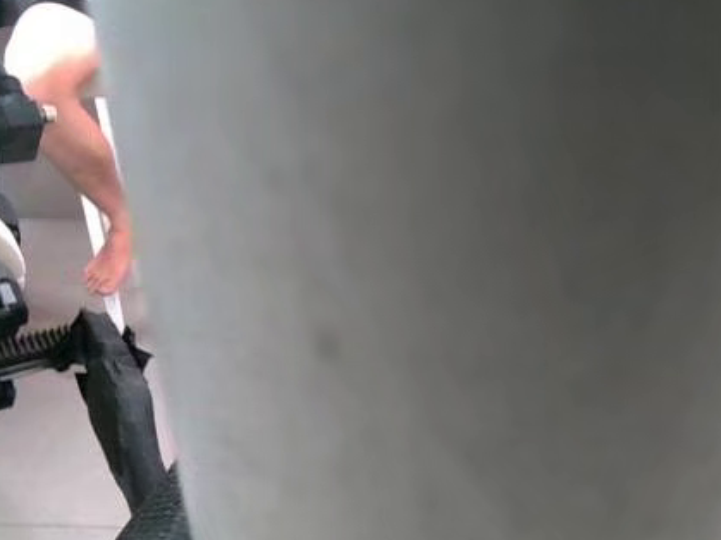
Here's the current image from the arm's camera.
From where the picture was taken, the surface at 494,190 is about 4.4 cm away.
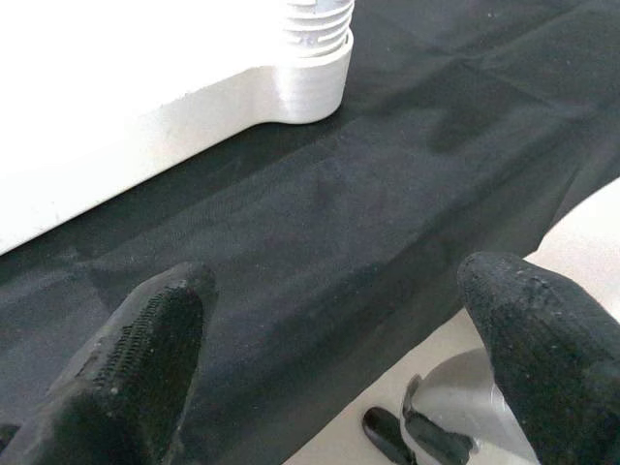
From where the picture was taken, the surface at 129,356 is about 6.4 cm away.
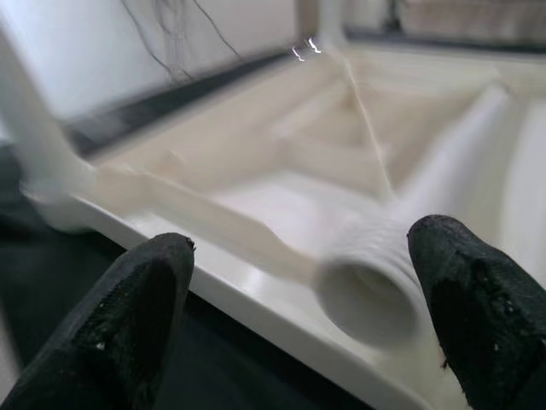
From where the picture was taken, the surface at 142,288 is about 7.0 cm away.
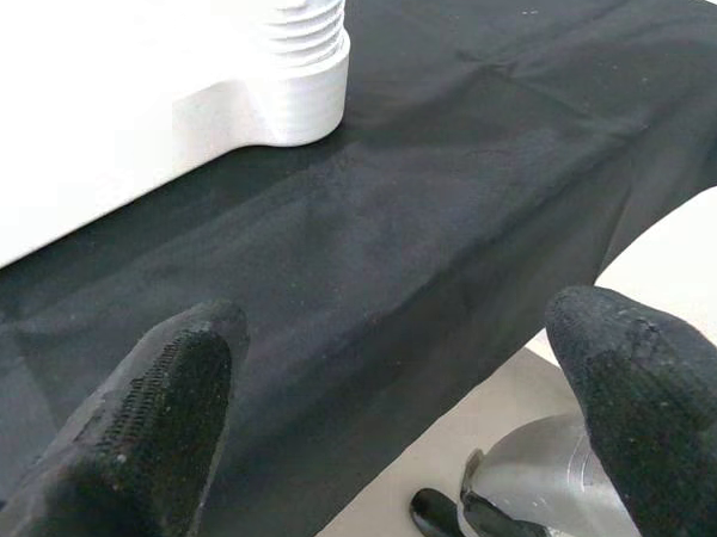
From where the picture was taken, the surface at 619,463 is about 7.7 cm away.
